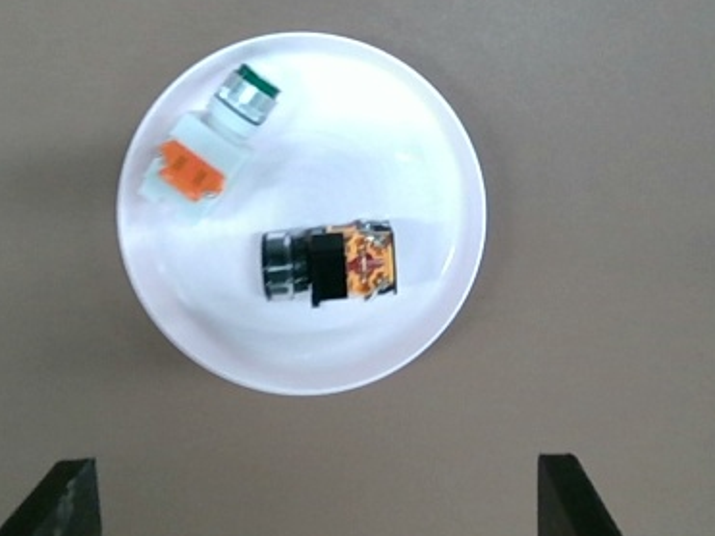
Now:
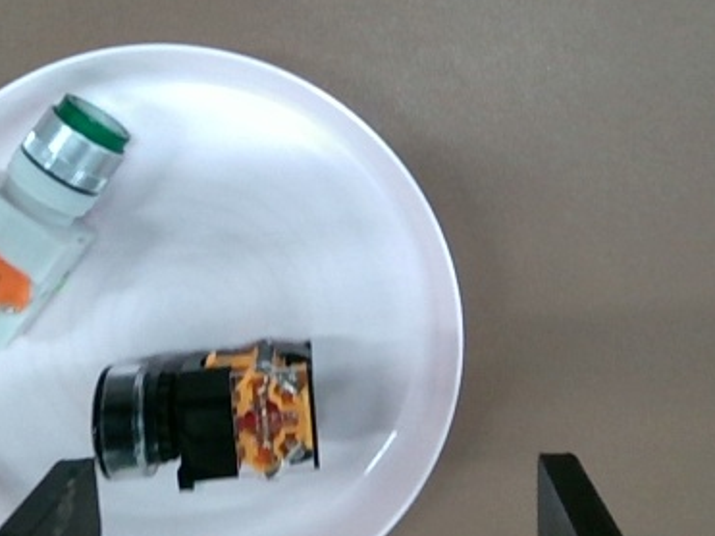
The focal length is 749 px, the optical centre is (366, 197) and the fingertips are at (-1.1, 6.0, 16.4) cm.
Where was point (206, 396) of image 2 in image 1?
[329, 249]
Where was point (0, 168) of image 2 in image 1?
[202, 108]
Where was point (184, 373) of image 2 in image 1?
[314, 236]
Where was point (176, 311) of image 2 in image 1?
[303, 200]
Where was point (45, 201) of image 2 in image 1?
[234, 128]
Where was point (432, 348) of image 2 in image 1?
[466, 226]
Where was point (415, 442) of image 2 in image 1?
[453, 285]
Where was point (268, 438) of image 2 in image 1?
[366, 276]
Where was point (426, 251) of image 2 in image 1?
[464, 167]
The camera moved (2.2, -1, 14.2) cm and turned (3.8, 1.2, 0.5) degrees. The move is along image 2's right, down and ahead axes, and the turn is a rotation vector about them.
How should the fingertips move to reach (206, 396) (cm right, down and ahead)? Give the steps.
In image 1: (329, 249)
Lens distortion: small
Without the rotation = (329, 249) rotated by (-3.8, -1.2, -0.5) degrees = (314, 300)
Disparity in x = 314 - 206 = 108 px
Pixels from centre = 314 - 366 = -52 px
Depth = (focal length * move right - pixels from centre * move ahead) / disparity = (749 * 2.2 - (-52) * 14.2) / 108 = (1647.8 - (-738.4)) / 108 = 2386.2 / 108 = 22.1 cm
Right of the camera = (x - centre x) * depth / focal length = (206 - 366) * 22.1 / 749 = -4.7 cm
Down from the camera = (y - centre y) * depth / focal length = (396 - 197) * 22.1 / 749 = 5.9 cm
Offset = (right, down, depth) - fingertips = (-4.7, 5.9, 22.1) - (-1.1, 6.0, 16.4) = (-3.6, -0.1, 5.7) cm
Is that point where the fingertips would close? no
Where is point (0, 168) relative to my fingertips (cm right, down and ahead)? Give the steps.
In image 1: (202, 108)
Lens distortion: small
Without the rotation = (202, 108) rotated by (-3.8, -1.2, -0.5) degrees = (186, 159)
Disparity in x = 186 - 0 = 186 px
Pixels from centre = 186 - 366 = -180 px
Depth = (focal length * move right - pixels from centre * move ahead) / disparity = (749 * 2.2 - (-180) * 14.2) / 186 = (1647.8 - (-2556)) / 186 = 4203.8 / 186 = 22.6 cm
Right of the camera = (x - centre x) * depth / focal length = (0 - 366) * 22.6 / 749 = -11.0 cm
Down from the camera = (y - centre y) * depth / focal length = (168 - 197) * 22.6 / 749 = -0.9 cm
Offset = (right, down, depth) - fingertips = (-11.0, -0.9, 22.6) - (-1.1, 6.0, 16.4) = (-9.9, -6.9, 6.2) cm
Is that point where the fingertips would close? no
